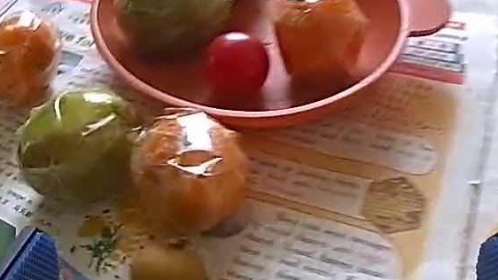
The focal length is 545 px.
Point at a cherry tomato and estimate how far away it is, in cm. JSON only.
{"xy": [237, 62], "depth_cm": 22.5}
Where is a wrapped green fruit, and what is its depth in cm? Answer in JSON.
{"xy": [177, 10], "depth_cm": 23.8}
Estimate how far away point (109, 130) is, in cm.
19.0
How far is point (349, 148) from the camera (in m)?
0.217
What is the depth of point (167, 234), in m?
0.195
